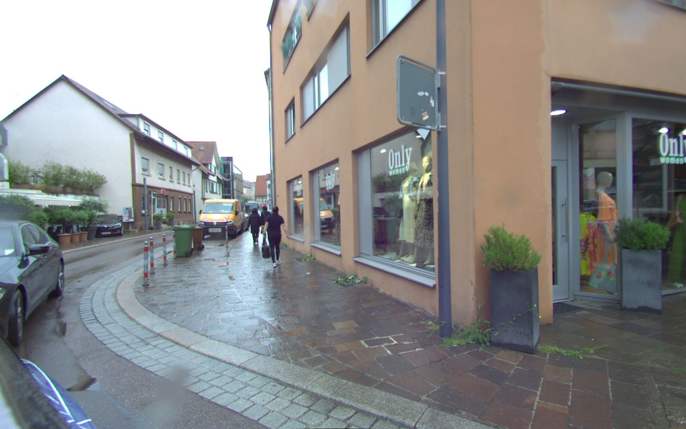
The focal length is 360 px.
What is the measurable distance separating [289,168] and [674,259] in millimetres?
11712

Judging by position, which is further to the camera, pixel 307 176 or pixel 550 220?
pixel 307 176

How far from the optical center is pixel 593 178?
16.9ft

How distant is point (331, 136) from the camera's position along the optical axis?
8992 millimetres

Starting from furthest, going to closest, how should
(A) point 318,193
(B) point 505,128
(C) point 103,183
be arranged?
(C) point 103,183, (A) point 318,193, (B) point 505,128

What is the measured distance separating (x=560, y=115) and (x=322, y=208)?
23.2 ft

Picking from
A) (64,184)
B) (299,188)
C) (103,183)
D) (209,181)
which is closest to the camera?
(299,188)

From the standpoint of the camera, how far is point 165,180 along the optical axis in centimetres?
3294

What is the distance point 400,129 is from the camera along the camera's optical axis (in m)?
5.79

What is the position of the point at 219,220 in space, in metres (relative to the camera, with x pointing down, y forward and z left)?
(0.38, 19.75, 6.52)

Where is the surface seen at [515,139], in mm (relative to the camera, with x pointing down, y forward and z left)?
(-809, 4039, -2011)

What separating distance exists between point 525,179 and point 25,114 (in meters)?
33.2

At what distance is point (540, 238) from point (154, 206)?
31619 mm

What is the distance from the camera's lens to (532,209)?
412cm

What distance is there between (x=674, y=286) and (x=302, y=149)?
9.76 meters

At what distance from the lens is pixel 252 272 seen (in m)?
16.5

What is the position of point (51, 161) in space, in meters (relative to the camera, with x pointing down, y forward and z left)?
(-3.68, 25.80, 20.67)

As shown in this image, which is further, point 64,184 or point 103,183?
point 103,183

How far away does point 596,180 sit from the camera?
517cm

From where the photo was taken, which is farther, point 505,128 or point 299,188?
point 299,188

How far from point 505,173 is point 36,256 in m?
6.55

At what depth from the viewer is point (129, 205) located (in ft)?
85.4

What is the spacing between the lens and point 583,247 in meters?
5.28
